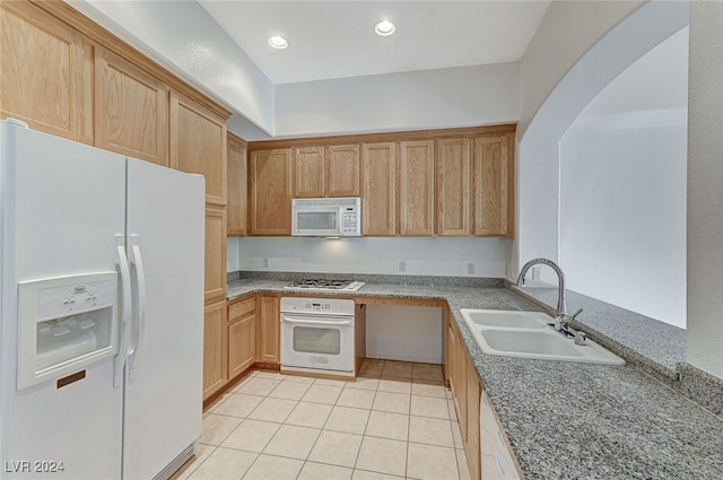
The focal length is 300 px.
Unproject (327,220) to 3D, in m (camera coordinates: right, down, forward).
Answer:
(-0.36, -0.20, 3.11)

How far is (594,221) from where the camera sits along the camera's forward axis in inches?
123

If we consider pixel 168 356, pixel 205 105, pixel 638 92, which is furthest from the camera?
pixel 638 92

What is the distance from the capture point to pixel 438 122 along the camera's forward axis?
112 inches

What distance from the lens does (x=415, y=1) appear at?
6.51 ft

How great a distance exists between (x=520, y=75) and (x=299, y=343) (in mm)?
3267

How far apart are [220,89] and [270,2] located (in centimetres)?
72

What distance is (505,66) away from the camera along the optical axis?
2723mm

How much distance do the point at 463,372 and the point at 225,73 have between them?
277cm

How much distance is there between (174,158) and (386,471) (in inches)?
94.2

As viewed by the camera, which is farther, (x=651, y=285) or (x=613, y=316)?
(x=651, y=285)

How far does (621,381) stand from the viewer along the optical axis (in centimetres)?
107

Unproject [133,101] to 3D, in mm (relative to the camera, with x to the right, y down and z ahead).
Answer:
(-1320, -806, 1713)

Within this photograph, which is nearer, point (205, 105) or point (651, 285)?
point (205, 105)

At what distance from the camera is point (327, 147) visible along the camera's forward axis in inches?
126

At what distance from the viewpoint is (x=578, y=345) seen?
1.44 metres

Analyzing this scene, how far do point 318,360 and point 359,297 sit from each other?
2.48ft

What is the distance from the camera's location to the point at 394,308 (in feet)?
11.1

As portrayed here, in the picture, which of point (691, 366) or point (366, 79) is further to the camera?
point (366, 79)

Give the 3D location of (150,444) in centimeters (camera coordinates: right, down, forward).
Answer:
(-105, 102, 148)

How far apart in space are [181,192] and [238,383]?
2.00 metres

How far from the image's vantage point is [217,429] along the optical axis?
6.92ft

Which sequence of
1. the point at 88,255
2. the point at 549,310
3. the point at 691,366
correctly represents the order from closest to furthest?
the point at 691,366
the point at 88,255
the point at 549,310
